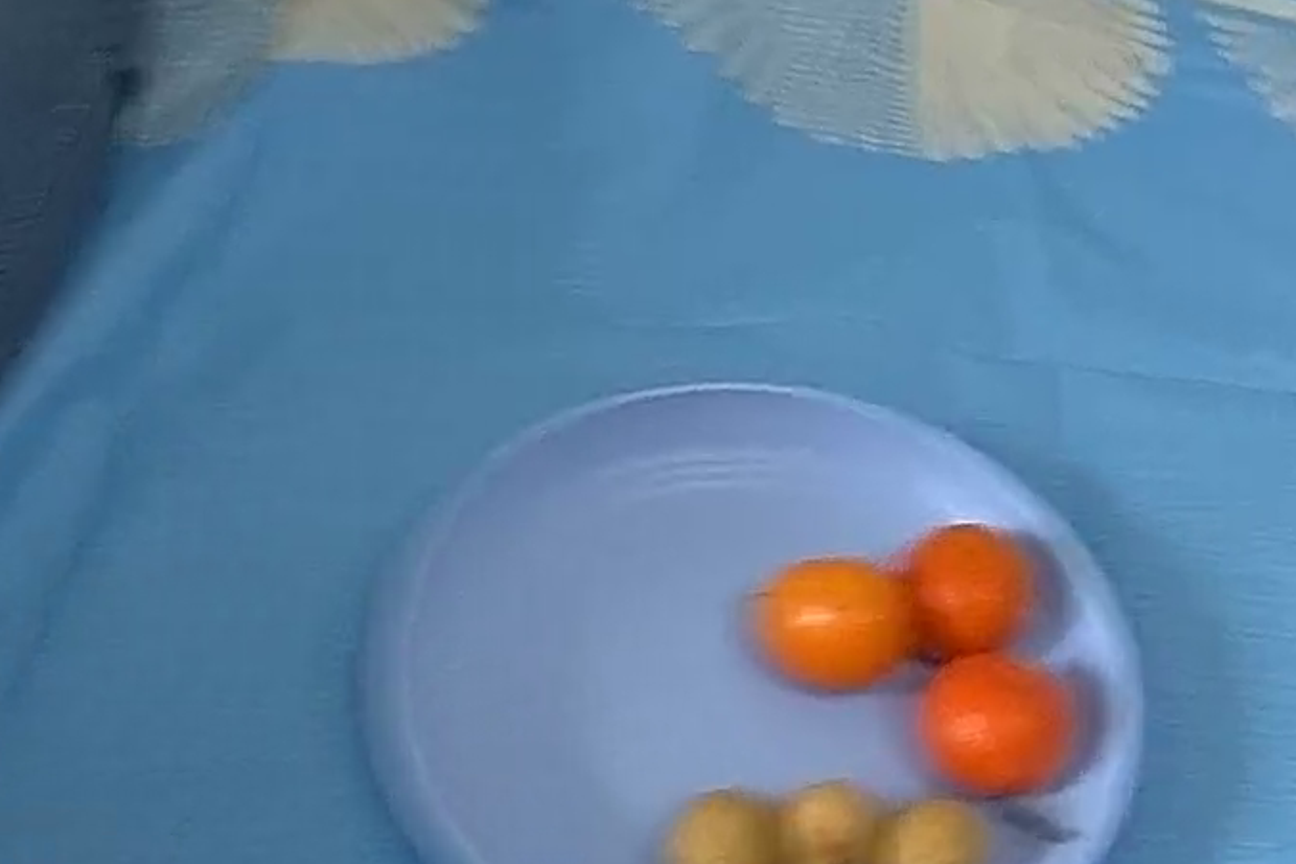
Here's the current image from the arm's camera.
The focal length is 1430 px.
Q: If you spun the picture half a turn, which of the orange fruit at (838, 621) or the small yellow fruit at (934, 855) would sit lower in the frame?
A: The orange fruit.
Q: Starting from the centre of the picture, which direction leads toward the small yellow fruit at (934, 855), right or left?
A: Right.
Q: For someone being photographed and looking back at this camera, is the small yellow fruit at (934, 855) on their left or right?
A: Left.
